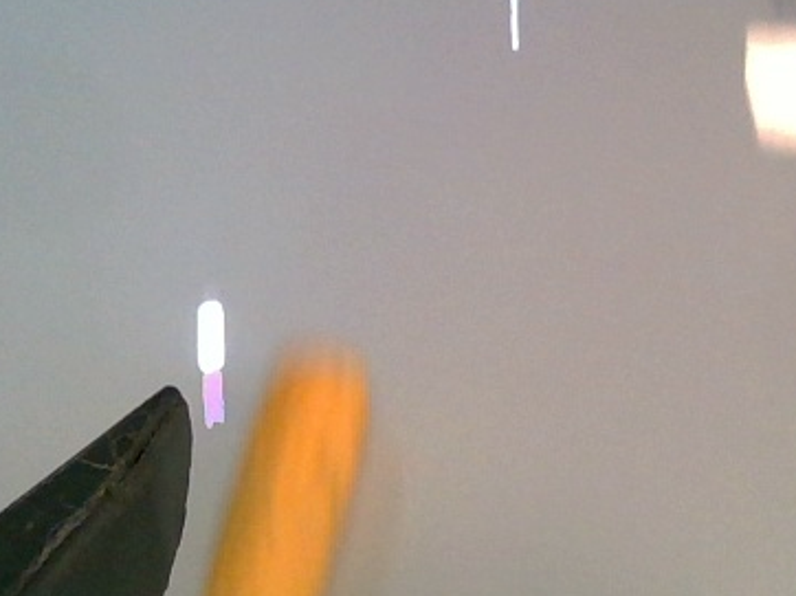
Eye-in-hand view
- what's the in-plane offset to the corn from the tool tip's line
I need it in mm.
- left by 85 mm, down by 206 mm
